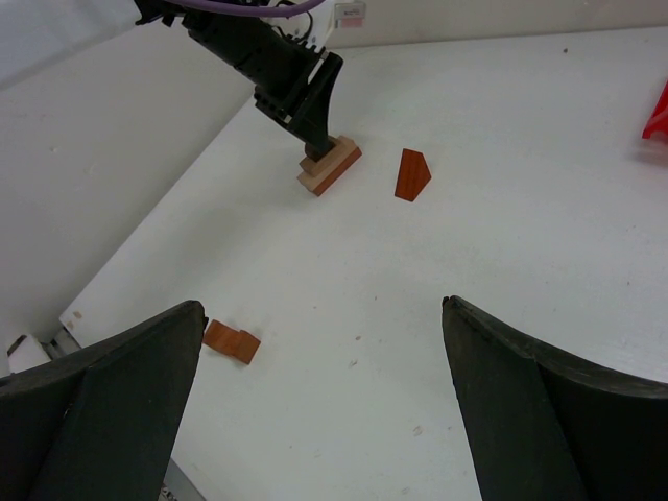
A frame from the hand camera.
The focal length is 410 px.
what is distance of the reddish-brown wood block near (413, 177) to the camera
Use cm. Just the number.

48.4

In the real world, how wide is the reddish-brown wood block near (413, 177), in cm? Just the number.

3.6

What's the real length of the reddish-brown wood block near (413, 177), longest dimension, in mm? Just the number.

57

